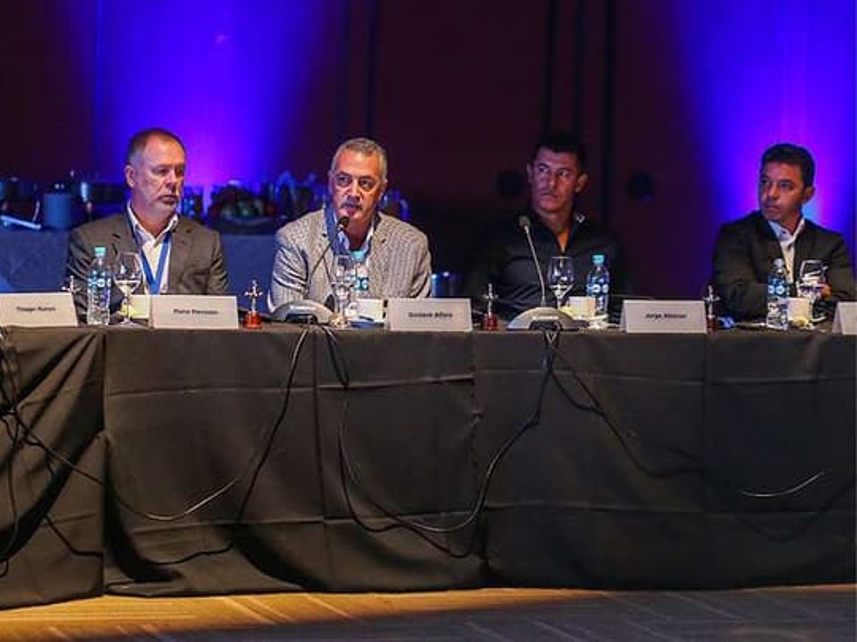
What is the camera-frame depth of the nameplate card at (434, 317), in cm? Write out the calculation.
Edges: (385, 315), (471, 315)
Physical size parallel to the image plane ≈ 21.3 cm
Apparent size = 471 - 385 = 86 px
Focal length ≈ 3000 px
Distance = focal length * physical size / apparent size = 3000 * 21.3 / 86 = 743.0 cm
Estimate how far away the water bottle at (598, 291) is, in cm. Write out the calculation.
Edges: (598, 252), (598, 328)
Physical size parallel to the image plane ≈ 20.7 cm
Apparent size = 328 - 252 = 76 px
Distance = focal length * physical size / apparent size = 3000 * 20.7 / 76 = 817.1 cm
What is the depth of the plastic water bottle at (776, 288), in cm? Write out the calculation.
Edges: (779, 256), (777, 329)
Physical size parallel to the image plane ≈ 19.6 cm
Apparent size = sqrt((779 - 777)^2 + (329 - 256)^2) = 73 px
Distance = focal length * physical size / apparent size = 3000 * 19.6 / 73 = 805.5 cm
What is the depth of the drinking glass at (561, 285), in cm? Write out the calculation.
Edges: (558, 255), (559, 307)
Physical size parallel to the image plane ≈ 14.3 cm
Apparent size = sqrt((559 - 558)^2 + (307 - 255)^2) = 52 px
Distance = focal length * physical size / apparent size = 3000 * 14.3 / 52 = 825.0 cm
